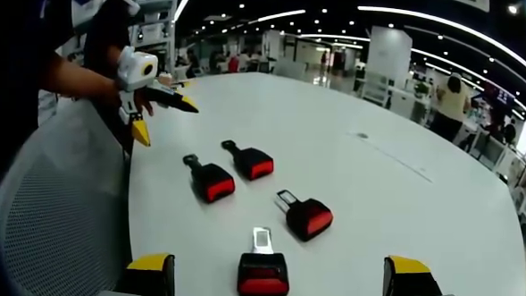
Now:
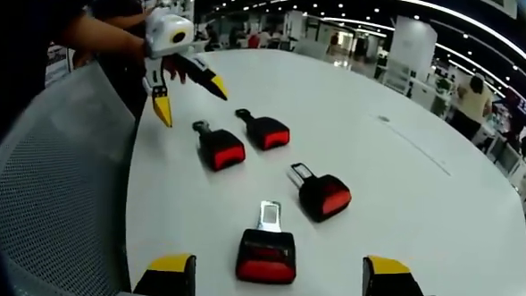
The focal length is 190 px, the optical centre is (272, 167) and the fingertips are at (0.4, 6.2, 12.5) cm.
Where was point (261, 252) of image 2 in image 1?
[257, 272]
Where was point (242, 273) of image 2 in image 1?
[242, 290]
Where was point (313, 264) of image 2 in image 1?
[304, 279]
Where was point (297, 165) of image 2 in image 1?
[283, 192]
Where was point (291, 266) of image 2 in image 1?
[284, 281]
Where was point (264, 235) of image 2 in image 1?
[259, 257]
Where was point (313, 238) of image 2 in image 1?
[302, 256]
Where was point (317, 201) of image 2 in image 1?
[302, 223]
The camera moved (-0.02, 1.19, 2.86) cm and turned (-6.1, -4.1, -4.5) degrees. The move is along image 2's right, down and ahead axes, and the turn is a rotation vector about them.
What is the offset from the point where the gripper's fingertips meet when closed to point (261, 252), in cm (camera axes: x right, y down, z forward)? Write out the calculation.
Same point in image 1: (257, 272)
Lens distortion: too large to triangulate
Depth ≈ 14.6 cm
Right of the camera ≈ -0.9 cm
Down from the camera ≈ 7.0 cm
From the fingertips = (right, down, depth) - fingertips = (-0.9, 7.0, 14.6) - (0.4, 6.2, 12.5) = (-1.3, 0.8, 2.1) cm
Is that point where the fingertips would close? no
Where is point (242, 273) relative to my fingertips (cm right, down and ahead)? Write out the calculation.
Same point in image 1: (242, 290)
Lens distortion: too large to triangulate
Depth ≈ 14.3 cm
Right of the camera ≈ -2.6 cm
Down from the camera ≈ 9.0 cm
From the fingertips = (right, down, depth) - fingertips = (-2.6, 9.0, 14.3) - (0.4, 6.2, 12.5) = (-3.0, 2.8, 1.8) cm
Is that point where the fingertips would close? no
